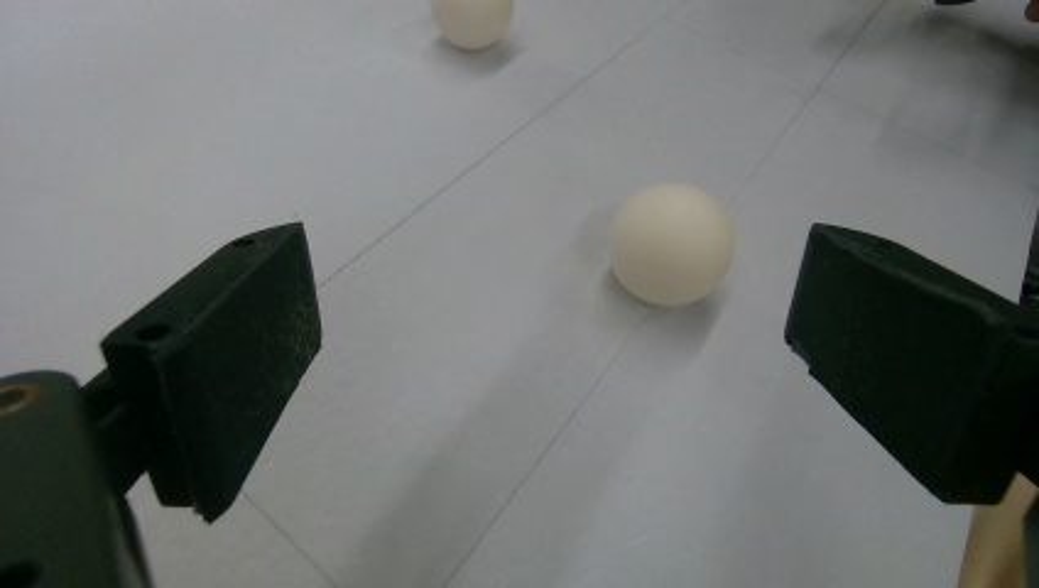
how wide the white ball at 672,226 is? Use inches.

1.5

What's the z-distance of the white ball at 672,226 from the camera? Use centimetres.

16.2

